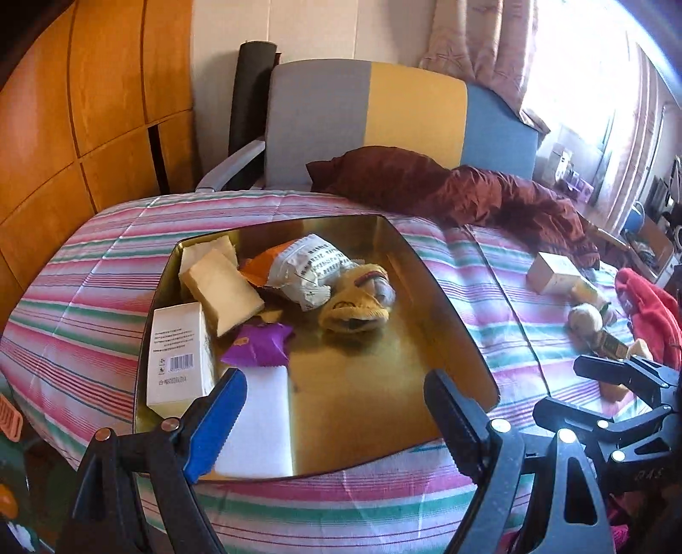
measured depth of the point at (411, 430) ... 19.5 cm
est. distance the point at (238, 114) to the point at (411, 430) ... 120.5 cm
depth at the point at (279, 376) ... 20.4 cm
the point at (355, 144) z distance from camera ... 87.7 cm
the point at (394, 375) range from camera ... 23.3 cm
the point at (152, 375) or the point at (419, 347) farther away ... the point at (419, 347)
